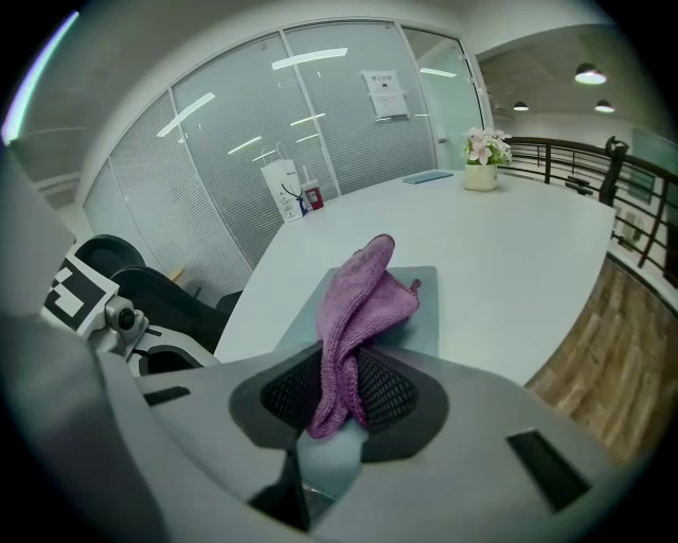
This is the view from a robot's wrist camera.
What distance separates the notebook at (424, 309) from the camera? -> 0.138 metres
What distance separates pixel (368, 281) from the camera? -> 0.120 metres
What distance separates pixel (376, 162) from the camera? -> 1.328 metres
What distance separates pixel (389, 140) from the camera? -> 1.239 metres
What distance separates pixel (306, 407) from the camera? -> 0.084 metres
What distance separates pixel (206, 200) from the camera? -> 1.179 metres
